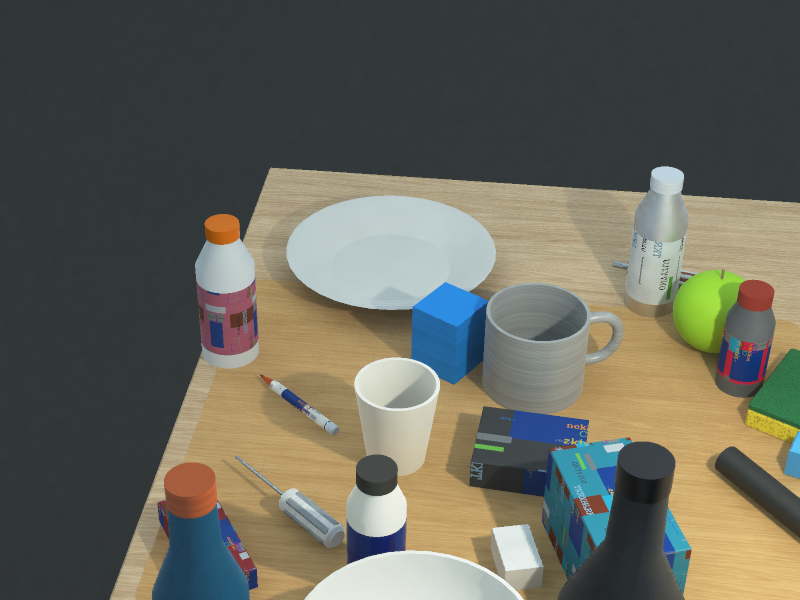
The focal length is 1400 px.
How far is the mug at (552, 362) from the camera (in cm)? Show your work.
Physical size: about 11.5 cm
Opposite edges: (549, 413), (557, 286)
Size in the image = sqrt((557 - 549)^2 + (413 - 286)^2) = 127 px
Depth = focal length * physical size / size in the image = 1400 * 11.5 / 127 = 126.8 cm
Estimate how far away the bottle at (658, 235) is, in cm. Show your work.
Physical size: about 15.0 cm
Opposite edges: (646, 316), (669, 167)
Size in the image = sqrt((669 - 646)^2 + (316 - 167)^2) = 151 px
Depth = focal length * physical size / size in the image = 1400 * 15.0 / 151 = 139.1 cm
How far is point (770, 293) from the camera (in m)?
1.207
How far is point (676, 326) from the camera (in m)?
1.300
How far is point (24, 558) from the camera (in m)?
1.922
